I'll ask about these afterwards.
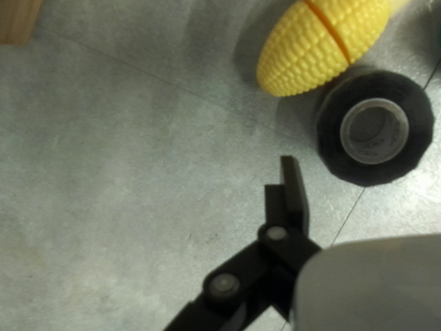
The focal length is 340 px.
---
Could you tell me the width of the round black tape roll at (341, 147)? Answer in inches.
2.1
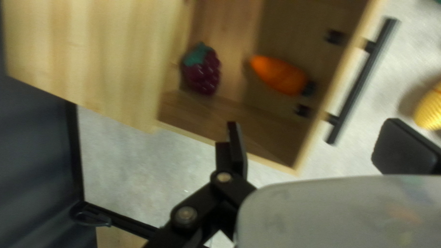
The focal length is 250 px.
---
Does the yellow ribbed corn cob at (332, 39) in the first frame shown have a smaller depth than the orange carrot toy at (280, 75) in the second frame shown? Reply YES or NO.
YES.
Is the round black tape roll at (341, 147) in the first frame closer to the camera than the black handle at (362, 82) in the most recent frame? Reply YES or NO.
YES.
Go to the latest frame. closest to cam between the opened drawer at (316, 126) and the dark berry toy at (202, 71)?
opened drawer
